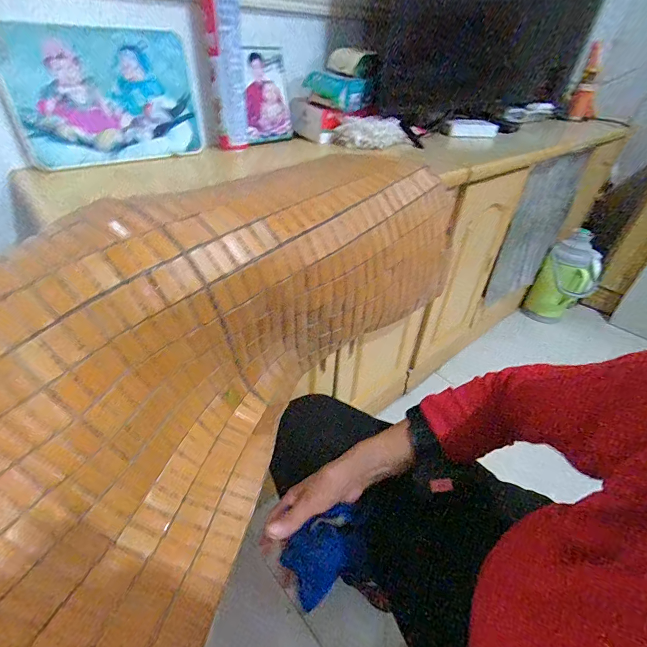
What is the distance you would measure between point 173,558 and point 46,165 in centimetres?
65.3

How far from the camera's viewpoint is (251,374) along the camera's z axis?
1.753 ft

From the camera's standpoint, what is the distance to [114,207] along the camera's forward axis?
41.7cm

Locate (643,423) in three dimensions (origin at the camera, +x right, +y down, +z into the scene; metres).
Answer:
(0.309, 0.097, 0.346)

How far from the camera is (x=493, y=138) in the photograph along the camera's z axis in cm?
112.0

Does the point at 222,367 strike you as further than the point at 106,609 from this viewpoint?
Yes

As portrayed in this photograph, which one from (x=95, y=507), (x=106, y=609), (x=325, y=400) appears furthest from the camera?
(x=325, y=400)

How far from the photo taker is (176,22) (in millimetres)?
642

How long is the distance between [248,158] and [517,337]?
4.304 ft

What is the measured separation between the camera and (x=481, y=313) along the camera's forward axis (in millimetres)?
1436

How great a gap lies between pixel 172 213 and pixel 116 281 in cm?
10.9

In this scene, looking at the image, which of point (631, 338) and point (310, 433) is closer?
point (310, 433)

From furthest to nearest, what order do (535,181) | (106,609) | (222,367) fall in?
(535,181) → (222,367) → (106,609)

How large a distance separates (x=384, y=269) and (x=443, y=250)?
0.169m

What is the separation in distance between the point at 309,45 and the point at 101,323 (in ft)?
2.568

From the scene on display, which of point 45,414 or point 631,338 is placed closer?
point 45,414

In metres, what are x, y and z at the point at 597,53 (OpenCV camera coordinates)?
(1.187, -1.170, 1.600)

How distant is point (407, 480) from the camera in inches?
16.21

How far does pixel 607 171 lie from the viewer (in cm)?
151.8

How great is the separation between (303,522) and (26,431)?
0.939ft

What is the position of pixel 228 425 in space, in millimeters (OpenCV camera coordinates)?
(-135, 147, 497)

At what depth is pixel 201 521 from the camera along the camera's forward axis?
0.398m

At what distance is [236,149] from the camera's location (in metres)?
0.794
